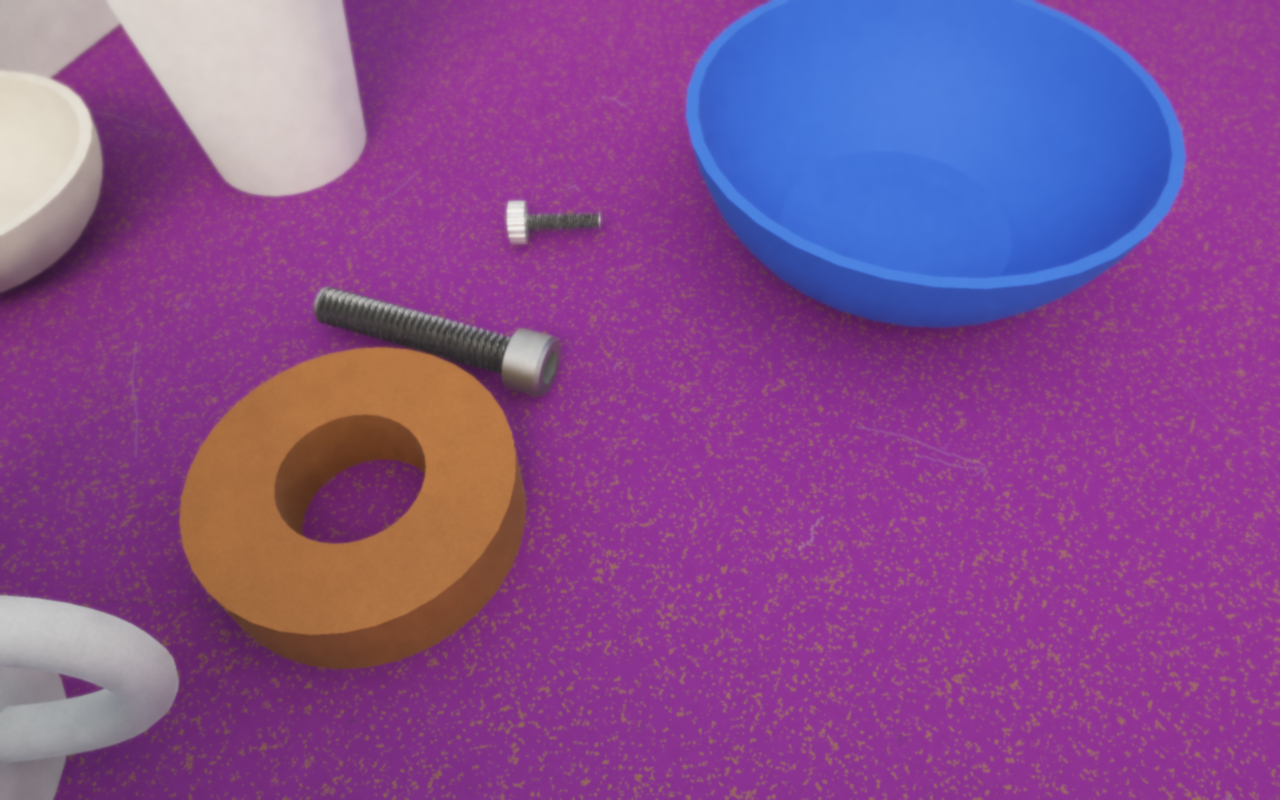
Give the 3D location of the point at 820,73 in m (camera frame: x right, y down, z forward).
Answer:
(0.053, -0.096, 0.272)

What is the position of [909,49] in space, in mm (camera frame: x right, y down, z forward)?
(79, -102, 271)

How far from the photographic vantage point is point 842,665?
0.19 metres

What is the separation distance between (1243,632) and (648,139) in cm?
20.4

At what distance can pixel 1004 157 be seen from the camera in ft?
0.87

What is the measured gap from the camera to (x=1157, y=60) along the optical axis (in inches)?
12.19

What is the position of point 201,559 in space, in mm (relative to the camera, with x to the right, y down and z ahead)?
(-88, 32, 187)

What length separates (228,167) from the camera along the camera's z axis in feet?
0.89

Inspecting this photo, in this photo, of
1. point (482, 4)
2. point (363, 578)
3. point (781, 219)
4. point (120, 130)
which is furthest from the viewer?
point (482, 4)

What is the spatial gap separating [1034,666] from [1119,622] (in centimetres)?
2.2

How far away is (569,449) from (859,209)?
4.38 inches

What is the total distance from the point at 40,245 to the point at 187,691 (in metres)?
0.13

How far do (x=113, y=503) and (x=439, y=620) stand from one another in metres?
0.09

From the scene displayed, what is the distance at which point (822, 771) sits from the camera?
7.06 inches

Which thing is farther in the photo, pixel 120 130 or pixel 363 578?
pixel 120 130

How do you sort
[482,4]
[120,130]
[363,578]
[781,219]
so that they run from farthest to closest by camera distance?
[482,4] > [120,130] > [781,219] > [363,578]

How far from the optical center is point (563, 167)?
0.28 metres

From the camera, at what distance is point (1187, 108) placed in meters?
0.29

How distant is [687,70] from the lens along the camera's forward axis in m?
0.31

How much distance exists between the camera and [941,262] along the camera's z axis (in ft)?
0.83
